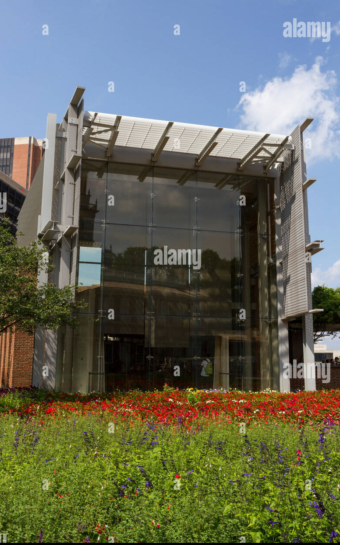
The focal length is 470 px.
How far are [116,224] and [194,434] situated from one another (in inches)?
419

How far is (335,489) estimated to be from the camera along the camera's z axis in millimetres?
4598

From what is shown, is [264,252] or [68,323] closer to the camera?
[68,323]

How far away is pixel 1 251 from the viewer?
524 inches

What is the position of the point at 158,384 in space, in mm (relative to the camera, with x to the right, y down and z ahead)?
(-399, 3859, 16323)

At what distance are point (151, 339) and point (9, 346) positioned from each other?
25.6ft

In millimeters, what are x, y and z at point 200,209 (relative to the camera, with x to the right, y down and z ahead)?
(1179, -2397, 18107)

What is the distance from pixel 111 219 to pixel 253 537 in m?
14.2

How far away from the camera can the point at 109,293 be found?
649 inches

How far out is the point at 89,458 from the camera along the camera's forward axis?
587 centimetres

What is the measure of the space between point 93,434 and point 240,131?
13.0 m

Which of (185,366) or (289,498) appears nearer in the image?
(289,498)

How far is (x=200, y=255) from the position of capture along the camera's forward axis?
1763cm

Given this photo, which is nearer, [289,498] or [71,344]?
[289,498]

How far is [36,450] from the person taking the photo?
6.35 meters

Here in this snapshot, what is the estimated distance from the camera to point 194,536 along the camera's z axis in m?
3.81

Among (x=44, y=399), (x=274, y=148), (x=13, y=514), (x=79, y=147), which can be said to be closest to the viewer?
(x=13, y=514)

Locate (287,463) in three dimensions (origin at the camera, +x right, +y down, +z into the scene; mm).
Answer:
(1395, 2273, 5581)

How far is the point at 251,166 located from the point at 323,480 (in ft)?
50.9

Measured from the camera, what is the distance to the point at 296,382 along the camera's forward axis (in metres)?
19.4

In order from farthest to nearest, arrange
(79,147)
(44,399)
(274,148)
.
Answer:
(274,148)
(79,147)
(44,399)

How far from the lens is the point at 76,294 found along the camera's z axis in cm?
1618
